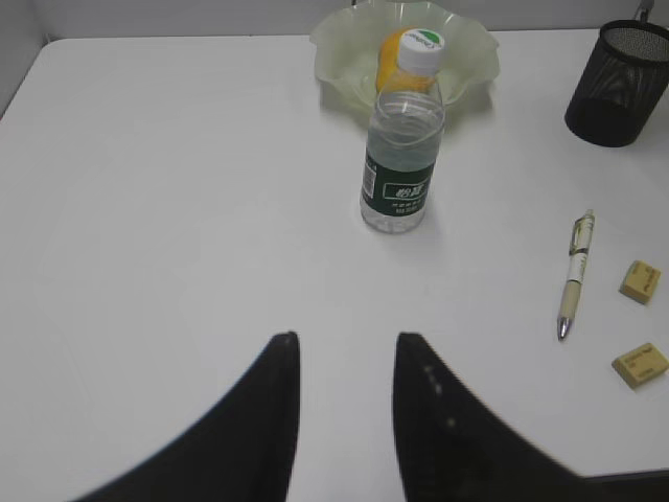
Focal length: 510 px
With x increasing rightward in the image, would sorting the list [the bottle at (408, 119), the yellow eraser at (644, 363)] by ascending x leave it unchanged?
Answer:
yes
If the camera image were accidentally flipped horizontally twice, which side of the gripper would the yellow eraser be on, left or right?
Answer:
right
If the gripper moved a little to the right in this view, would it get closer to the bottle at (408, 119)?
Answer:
yes
